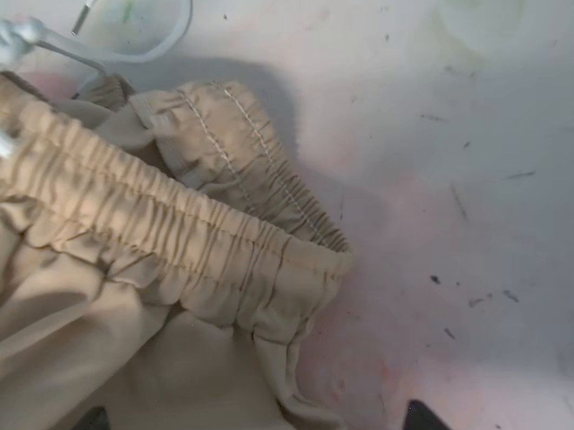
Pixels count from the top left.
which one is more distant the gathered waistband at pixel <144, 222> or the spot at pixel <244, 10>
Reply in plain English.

Comparing the spot at pixel <244, 10> and the gathered waistband at pixel <144, 222>, the more distant object is the spot at pixel <244, 10>.

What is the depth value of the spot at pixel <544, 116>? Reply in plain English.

In camera coordinates, the spot at pixel <544, 116> has a depth of 6.3 in.

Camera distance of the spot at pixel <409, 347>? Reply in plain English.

The z-distance from the camera to the spot at pixel <409, 347> is 6.2 in.

